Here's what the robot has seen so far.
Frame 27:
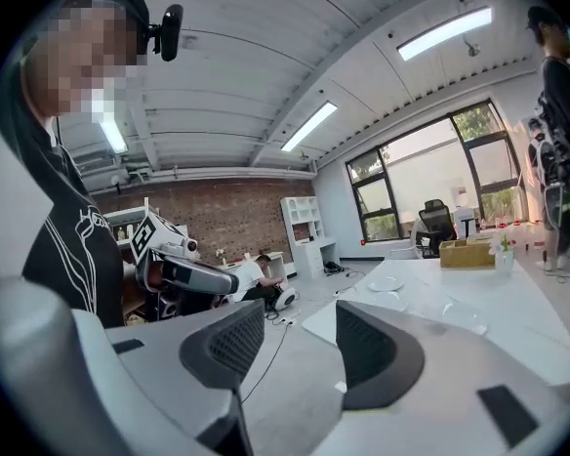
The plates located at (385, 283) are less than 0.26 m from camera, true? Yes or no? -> no
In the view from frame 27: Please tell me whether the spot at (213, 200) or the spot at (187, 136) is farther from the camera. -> the spot at (213, 200)
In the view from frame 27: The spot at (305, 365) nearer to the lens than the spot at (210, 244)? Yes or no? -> yes
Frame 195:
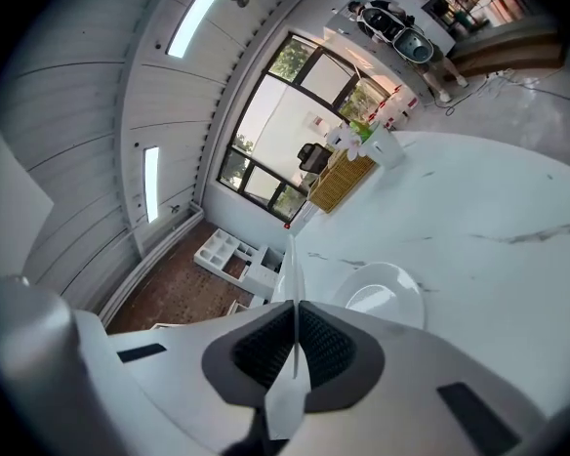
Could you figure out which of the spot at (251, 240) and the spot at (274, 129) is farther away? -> the spot at (251, 240)
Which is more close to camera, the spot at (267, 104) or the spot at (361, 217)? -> the spot at (361, 217)
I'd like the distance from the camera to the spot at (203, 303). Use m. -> 2.65 m
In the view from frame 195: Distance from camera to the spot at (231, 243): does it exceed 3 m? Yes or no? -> yes
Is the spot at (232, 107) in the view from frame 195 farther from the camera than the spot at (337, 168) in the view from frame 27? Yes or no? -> no
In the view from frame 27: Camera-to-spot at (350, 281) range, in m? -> 2.46 m
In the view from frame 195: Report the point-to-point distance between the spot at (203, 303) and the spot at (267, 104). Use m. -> 4.17 m
